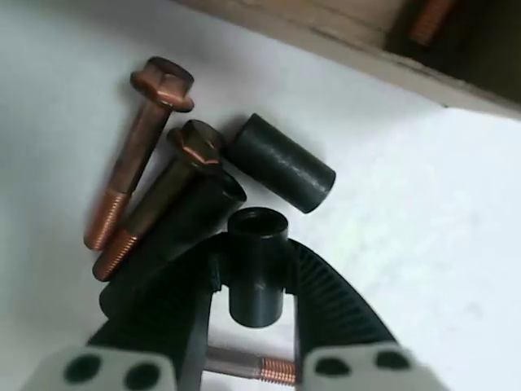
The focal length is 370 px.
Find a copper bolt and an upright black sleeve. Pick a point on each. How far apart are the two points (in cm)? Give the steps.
Copper bolt: pixel (426, 20), depth ~ 10.7 cm
Upright black sleeve: pixel (256, 265), depth ~ 11.4 cm
Offset across the image ~ 8.8 cm
Depth offset = 11.4 - 10.7 = 0.7 cm
Straight-line distance = sqrt(offset across the image**2 + depth offset**2) = sqrt(8.8**2 + 0.7**2) = 8.8 cm
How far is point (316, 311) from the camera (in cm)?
9.4
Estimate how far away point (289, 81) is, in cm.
12.1
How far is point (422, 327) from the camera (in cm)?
15.4
